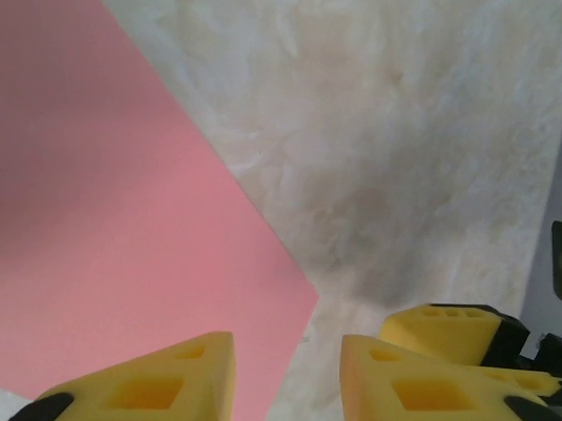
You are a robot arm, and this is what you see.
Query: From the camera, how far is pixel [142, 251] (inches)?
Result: That's 5.8 inches.
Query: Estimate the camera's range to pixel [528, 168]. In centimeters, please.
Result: 43.2 centimeters or so.
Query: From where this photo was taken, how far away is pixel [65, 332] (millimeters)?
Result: 136 millimeters, roughly.
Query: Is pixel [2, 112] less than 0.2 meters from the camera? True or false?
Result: True
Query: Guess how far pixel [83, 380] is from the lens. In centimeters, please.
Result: It's roughly 6.9 centimeters from the lens.
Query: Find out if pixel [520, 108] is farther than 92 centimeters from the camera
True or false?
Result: False
